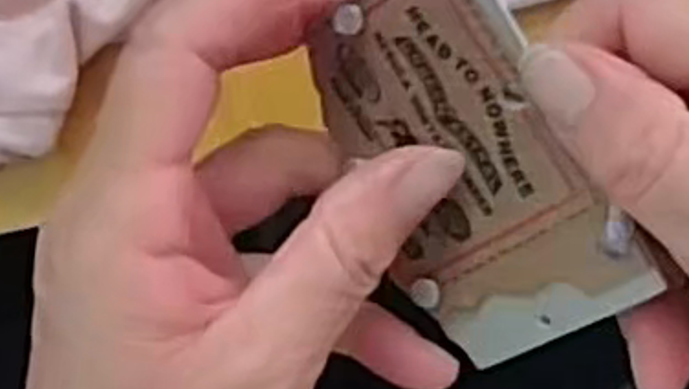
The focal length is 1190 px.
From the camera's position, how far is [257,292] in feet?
0.776

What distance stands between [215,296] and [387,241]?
3.7 centimetres

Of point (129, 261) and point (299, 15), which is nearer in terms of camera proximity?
point (129, 261)

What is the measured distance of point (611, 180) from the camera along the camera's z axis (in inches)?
8.67

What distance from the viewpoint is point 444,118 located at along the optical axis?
250mm

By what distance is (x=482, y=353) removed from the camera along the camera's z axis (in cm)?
26.7

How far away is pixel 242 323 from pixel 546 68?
0.077m

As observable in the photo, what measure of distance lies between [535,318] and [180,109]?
89 millimetres

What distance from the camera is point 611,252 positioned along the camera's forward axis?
23.9cm

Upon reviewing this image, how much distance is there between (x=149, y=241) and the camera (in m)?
0.227

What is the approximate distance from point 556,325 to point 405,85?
60mm

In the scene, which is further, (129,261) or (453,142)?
(453,142)

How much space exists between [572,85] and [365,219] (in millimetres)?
49

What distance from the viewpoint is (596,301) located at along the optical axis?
24.6 cm

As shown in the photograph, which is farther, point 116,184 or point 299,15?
point 299,15

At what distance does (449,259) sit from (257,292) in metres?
0.047

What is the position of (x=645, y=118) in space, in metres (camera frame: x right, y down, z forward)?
(0.055, -0.014, 0.217)

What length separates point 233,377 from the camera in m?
0.231

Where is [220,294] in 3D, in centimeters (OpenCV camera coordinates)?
(-2.5, 2.0, 23.8)

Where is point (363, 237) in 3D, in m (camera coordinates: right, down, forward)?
(0.004, 0.009, 0.240)

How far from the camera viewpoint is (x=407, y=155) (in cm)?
24.7
